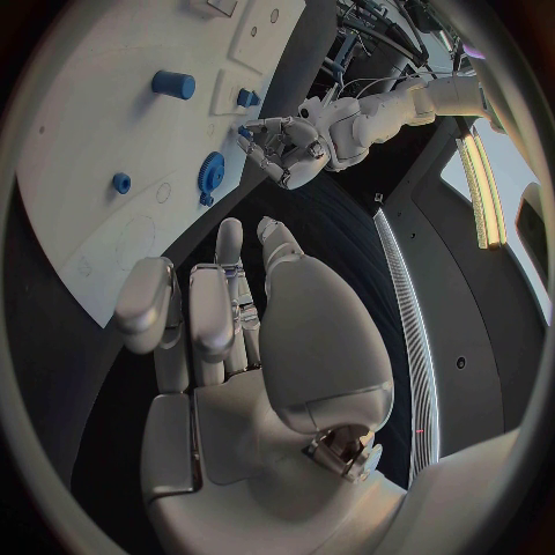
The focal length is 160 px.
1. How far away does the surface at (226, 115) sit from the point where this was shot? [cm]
18.5 cm.
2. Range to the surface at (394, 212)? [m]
It's roughly 2.281 m from the lens.
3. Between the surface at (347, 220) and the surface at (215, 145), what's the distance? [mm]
Roughly 2057 mm in a straight line.
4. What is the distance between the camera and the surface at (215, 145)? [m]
I'd say 0.209 m.
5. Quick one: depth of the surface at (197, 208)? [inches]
10.2 in.
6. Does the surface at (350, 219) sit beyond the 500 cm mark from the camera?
no
